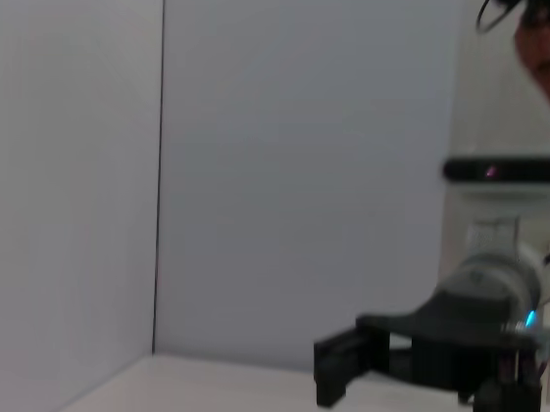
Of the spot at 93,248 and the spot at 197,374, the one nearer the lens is the spot at 93,248.
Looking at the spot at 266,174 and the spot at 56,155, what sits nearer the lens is the spot at 56,155.
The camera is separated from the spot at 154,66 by 0.804 m.
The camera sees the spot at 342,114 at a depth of 0.784 m.
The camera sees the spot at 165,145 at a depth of 0.834 m.
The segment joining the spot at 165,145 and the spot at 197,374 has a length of 0.316 m.
